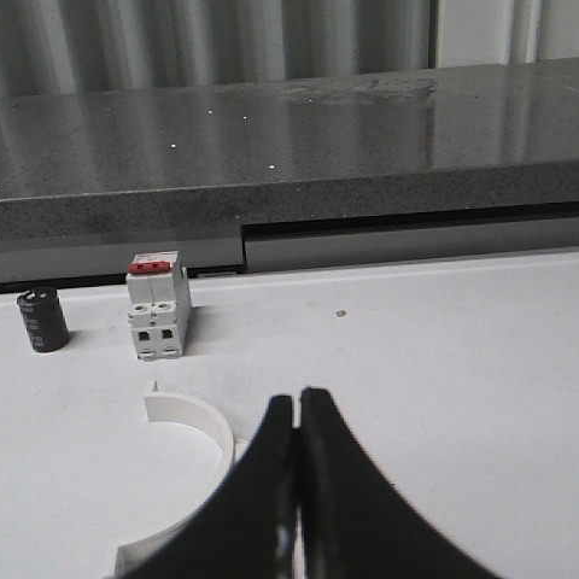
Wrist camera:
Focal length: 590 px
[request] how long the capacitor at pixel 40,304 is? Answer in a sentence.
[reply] The span of the capacitor at pixel 40,304 along its longest direction is 5.3 centimeters.
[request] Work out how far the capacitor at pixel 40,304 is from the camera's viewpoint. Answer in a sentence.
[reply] The capacitor at pixel 40,304 is at a depth of 47.2 centimeters.
